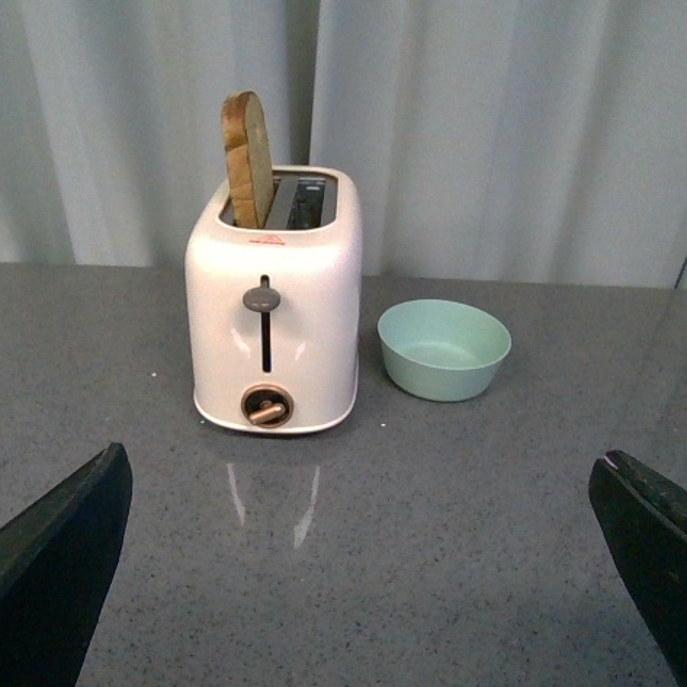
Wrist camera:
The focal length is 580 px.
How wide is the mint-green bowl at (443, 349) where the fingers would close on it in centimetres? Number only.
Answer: 11.4
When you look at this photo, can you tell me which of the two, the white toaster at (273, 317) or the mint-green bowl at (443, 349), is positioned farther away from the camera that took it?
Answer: mint-green bowl
